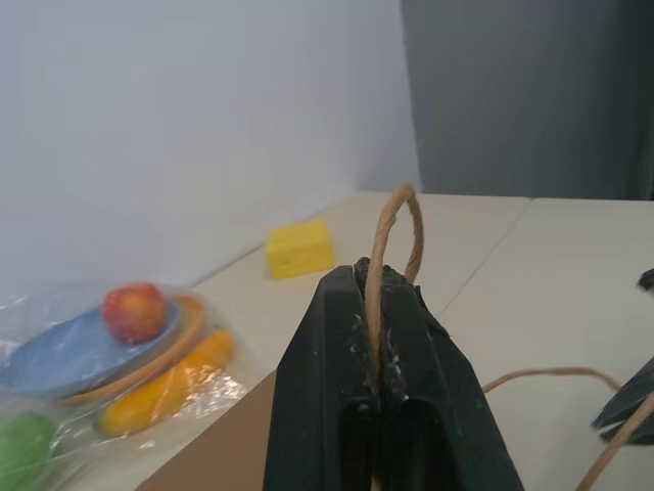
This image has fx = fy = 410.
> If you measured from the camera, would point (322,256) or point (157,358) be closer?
Point (157,358) is closest.
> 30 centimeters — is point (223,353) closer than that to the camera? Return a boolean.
false
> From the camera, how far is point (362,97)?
It's 89.4 centimeters away.
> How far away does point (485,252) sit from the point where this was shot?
55.5 centimeters or so.
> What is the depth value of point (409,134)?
About 106.0 centimeters from the camera.
